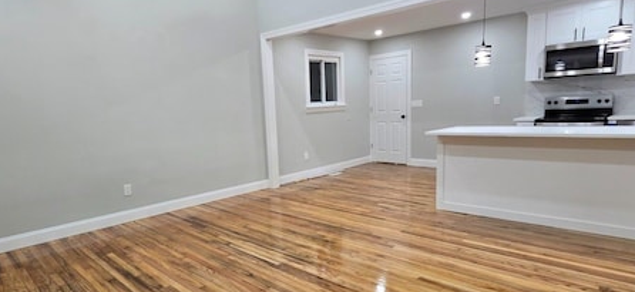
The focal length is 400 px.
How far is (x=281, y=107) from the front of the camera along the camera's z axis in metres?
5.97

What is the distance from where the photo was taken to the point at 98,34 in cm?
397

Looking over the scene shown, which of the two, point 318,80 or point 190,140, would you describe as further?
point 318,80

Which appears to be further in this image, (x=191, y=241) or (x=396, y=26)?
(x=396, y=26)

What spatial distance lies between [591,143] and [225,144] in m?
3.84

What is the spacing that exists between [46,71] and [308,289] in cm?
312

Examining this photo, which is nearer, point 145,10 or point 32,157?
point 32,157

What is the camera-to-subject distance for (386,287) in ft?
8.53

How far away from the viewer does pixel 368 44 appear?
7560 millimetres

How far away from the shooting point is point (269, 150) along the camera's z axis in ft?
18.5

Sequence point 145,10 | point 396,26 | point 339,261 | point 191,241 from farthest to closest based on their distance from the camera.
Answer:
point 396,26 → point 145,10 → point 191,241 → point 339,261

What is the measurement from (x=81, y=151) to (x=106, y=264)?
135 centimetres

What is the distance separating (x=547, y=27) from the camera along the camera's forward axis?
556 cm

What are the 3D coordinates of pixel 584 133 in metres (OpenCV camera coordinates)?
(2.16, -0.10, 3.42)

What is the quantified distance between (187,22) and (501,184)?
3.81 meters

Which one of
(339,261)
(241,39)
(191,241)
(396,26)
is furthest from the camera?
(396,26)

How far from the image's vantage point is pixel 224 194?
203 inches

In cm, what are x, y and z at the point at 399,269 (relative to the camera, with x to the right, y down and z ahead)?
(58, 89, 285)

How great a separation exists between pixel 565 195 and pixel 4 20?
16.7 feet

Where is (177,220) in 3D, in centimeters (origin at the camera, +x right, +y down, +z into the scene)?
(-154, 81, 426)

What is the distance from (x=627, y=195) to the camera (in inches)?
132

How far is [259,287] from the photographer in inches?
104

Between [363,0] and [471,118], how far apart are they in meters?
3.24
